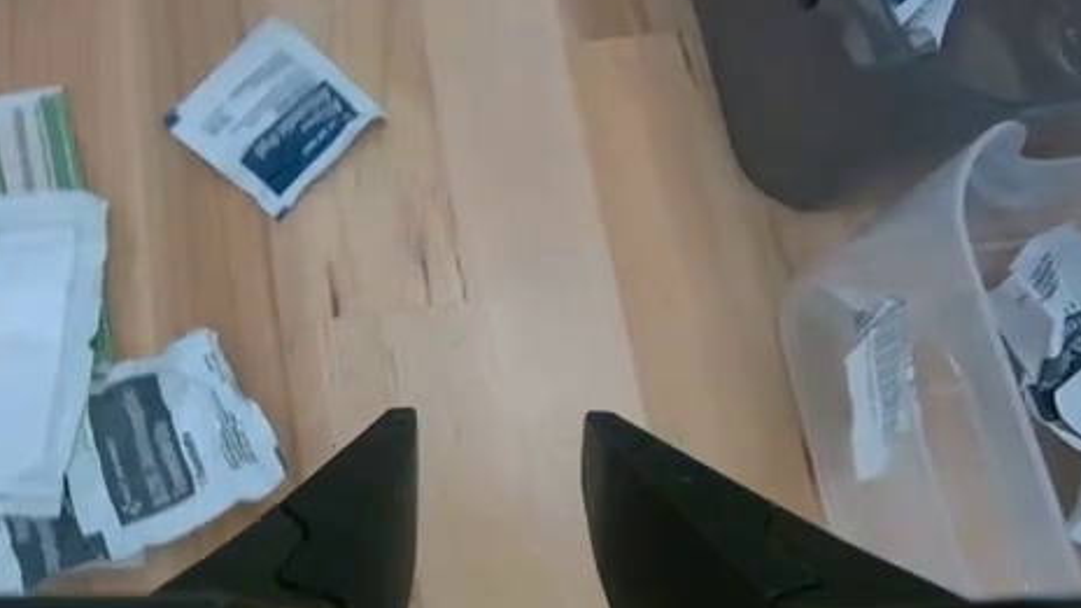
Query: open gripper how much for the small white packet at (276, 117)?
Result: The small white packet at (276, 117): about 4.8 cm.
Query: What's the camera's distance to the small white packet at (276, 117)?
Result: 22.2 cm, roughly.
